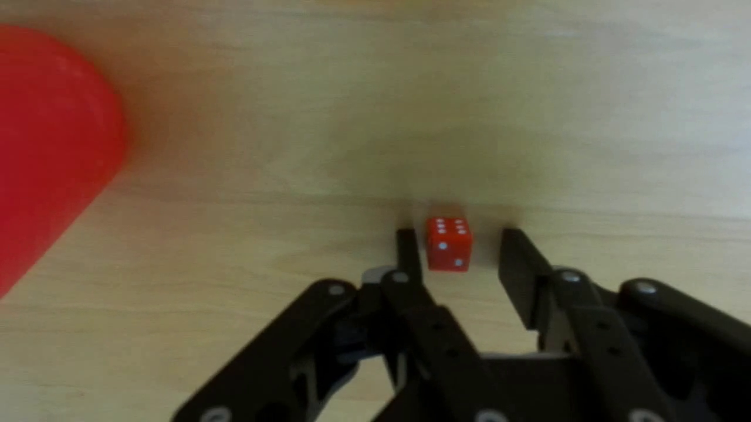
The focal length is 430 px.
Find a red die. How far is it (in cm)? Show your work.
Location: (449, 244)
Edge pixels: (449, 217), (449, 270)
Apparent size = 270 - 217 = 53 px
True size ≈ 2.0 cm
Distance from the camera = focal length * true size / apparent size = 430 * 2.0 / 53 = 16.2 cm
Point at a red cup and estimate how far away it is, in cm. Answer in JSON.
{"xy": [53, 146], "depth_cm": 10.9}
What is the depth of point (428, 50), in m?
0.14
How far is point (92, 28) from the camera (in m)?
0.14
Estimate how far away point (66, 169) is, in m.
0.11
